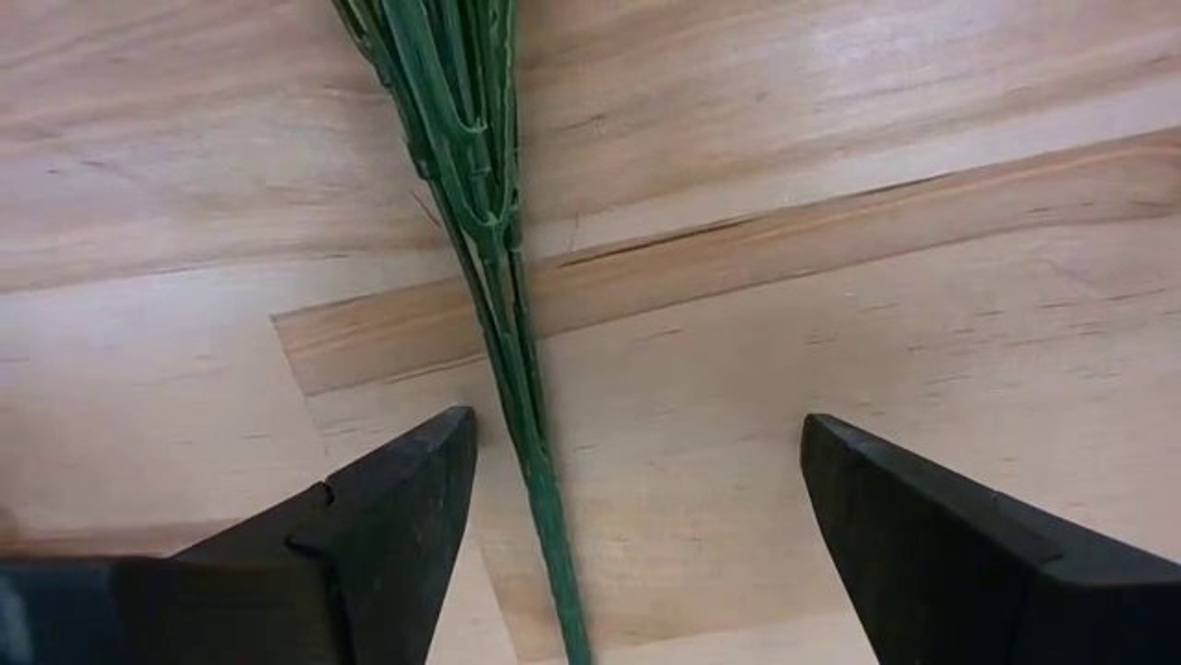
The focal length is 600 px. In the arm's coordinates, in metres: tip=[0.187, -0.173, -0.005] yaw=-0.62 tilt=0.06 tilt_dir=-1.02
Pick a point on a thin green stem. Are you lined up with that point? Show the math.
Thin green stem: at (526, 388)
Where the gripper would land: (647, 434)
Offset right in the image ≈ -0.023 m
Offset up in the image ≈ 0.011 m
Image right, in the arm's axes = (cos(yaw), sin(yaw)) = (cos(-0.62), sin(-0.62)) = (0.814, -0.581)
Image up, in the arm's axes = (-sin(yaw), cos(yaw)) = (0.581, 0.814)
Move = offset right × image right + offset up × image up = -0.023 × (0.814, -0.581) + 0.011 × (0.581, 0.814) = (-0.012, 0.022) m
Target = tip + move = (0.187, -0.173) + (-0.012, 0.022) = (0.175, -0.151) m
Length of the move = √((-0.012)² + 0.022²) = 0.025 m
Lined up (within 0.02 m)? 0.025 ≥ 0.02, so no
